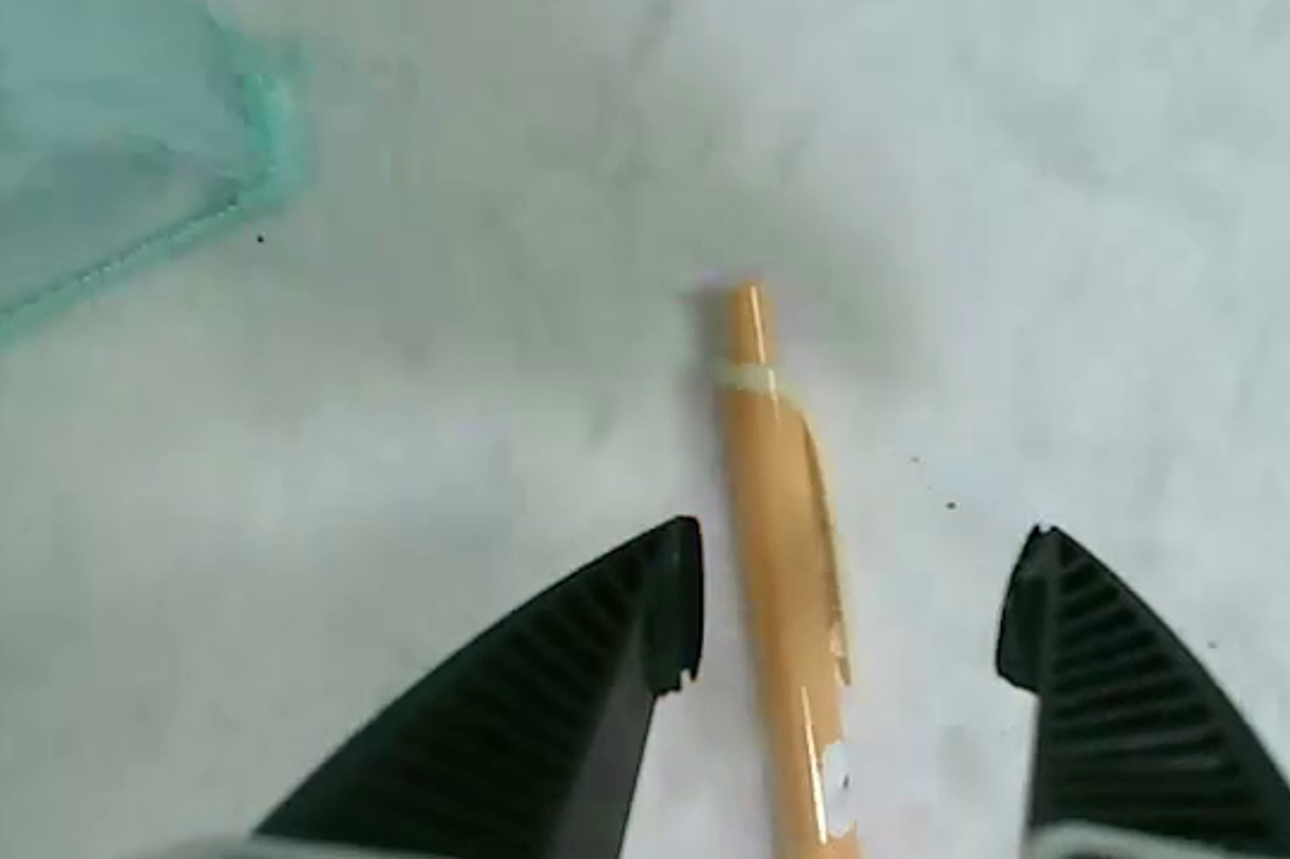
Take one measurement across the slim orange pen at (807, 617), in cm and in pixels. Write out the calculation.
Physical size ~ 1.6 cm
Edges: (748, 626), (845, 613)
Size in the image = sqrt((845 - 748)**2 + (626 - 613)**2) = 98 px
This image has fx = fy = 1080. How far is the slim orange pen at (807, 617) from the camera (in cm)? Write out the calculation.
Distance from the camera = focal length * physical size / size in the image = 1080 * 1.6 / 98 = 17.6 cm
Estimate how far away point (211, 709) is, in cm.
17.4
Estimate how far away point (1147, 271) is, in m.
0.18
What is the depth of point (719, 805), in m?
0.18
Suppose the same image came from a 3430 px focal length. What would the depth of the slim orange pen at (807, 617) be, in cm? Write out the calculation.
Distance from the camera = focal length * physical size / size in the image = 3430 * 1.6 / 98 = 56.0 cm
